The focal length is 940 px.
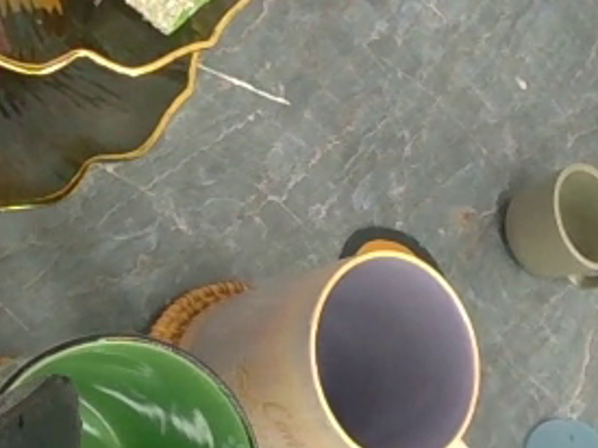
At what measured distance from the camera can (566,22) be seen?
69.4 cm

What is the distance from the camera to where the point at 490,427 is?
0.549 m

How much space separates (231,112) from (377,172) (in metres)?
0.099

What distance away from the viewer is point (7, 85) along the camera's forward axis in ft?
1.357

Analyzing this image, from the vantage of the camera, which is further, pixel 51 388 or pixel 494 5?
pixel 494 5

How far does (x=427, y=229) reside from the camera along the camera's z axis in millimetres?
561

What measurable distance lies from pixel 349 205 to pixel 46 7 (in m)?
0.251

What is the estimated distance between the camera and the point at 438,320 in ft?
1.276

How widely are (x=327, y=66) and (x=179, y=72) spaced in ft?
0.418

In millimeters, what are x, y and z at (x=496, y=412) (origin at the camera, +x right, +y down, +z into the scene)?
(120, 113, 556)

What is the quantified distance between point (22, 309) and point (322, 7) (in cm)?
25.6

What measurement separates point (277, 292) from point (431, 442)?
0.280 ft

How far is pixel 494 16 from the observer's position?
64.6 cm

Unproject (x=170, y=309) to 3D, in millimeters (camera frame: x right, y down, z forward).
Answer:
(-60, 41, 448)

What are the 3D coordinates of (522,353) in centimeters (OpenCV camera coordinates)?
(14.1, 8.2, 58.1)

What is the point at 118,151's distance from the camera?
1.367ft

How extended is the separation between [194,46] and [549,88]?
1.270ft

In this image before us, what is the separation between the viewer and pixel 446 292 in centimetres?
38.2

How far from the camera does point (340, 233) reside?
1.718ft
